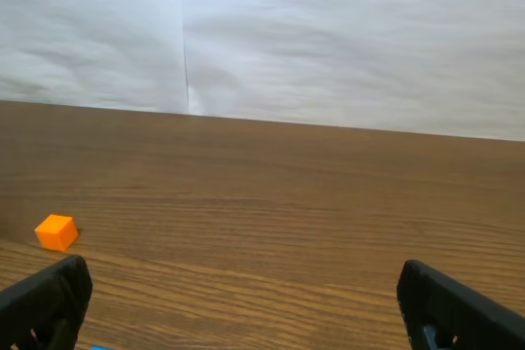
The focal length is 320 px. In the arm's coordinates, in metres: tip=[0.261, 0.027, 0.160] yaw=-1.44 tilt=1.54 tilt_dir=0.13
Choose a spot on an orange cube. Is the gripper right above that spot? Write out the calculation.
Orange cube: pixel (56, 231)
Spot straight below the gripper: below the image
Gap right in the image ≈ -0.197 m
Gap up in the image ≈ 0.181 m
Image right, in the arm's axes = (cos(yaw), sin(yaw)) = (cos(-1.44), sin(-1.44)) = (0.130, -0.991)
Image up, in the arm's axes = (-sin(yaw), cos(yaw)) = (0.991, 0.130)
Move = gap right × image right + gap up × image up = -0.197 × (0.130, -0.991) + 0.181 × (0.991, 0.130) = (0.154, 0.219) m
Target = tip + move = (0.261, 0.027) + (0.154, 0.219) = (0.415, 0.246) m
Distance to move = √(0.154² + 0.219²) = 0.268 m
Lined up (within 0.02 m)? 0.268 ≥ 0.02, so no
